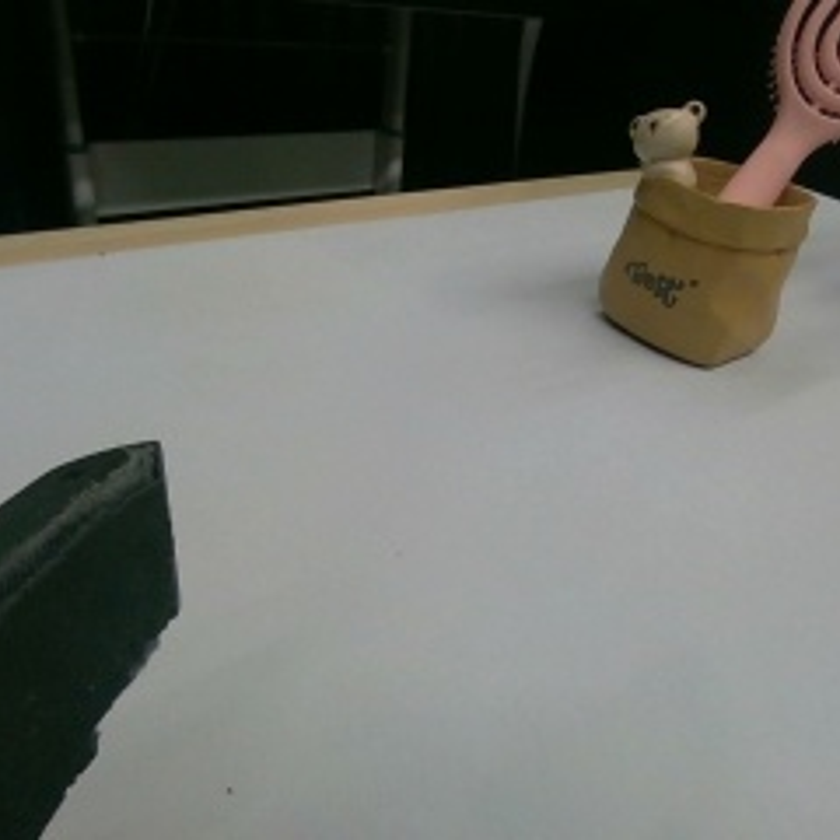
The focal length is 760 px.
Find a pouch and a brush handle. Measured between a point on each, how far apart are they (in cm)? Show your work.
Pouch: at (705, 264), depth ≈ 32.9 cm
Brush handle: at (764, 166), depth ≈ 34.5 cm
Gap across the image ≈ 5.8 cm
Depth gap = 34.5 - 32.9 = 1.6 cm
Straight-line distance = √(gap across the image² + depth gap²) = √(5.8² + 1.6²) = 6.0 cm
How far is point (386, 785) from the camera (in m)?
0.163
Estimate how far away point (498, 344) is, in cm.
34.9
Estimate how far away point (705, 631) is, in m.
0.215
